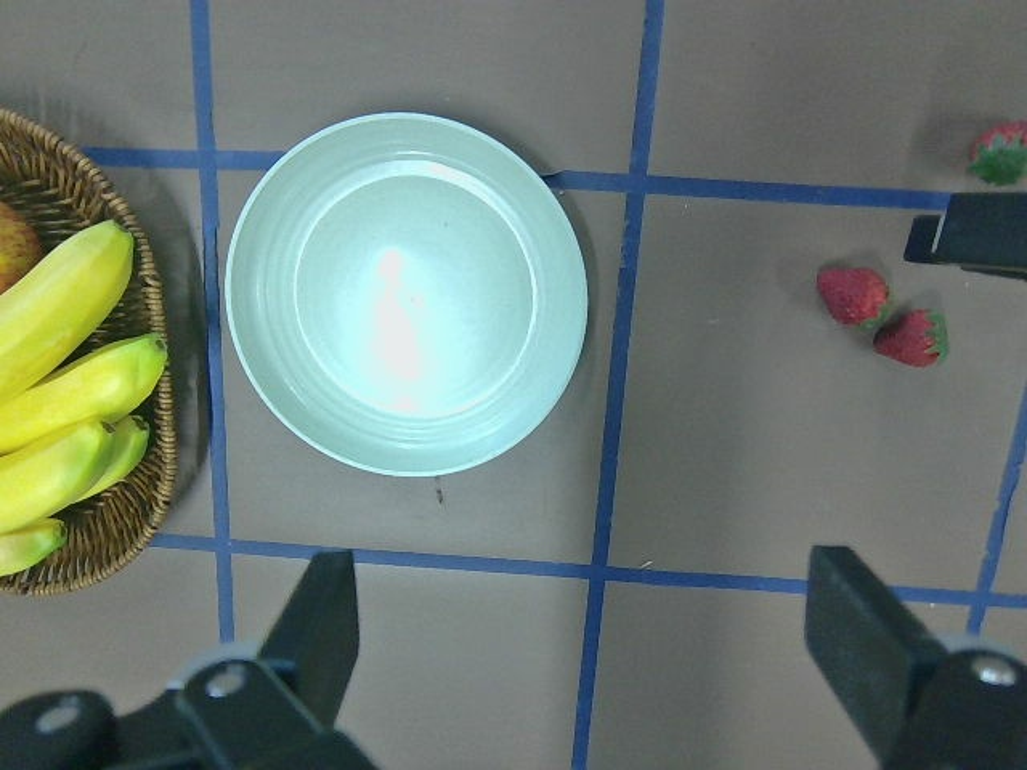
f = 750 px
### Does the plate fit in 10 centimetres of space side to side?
Nope

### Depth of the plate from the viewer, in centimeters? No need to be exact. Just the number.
42

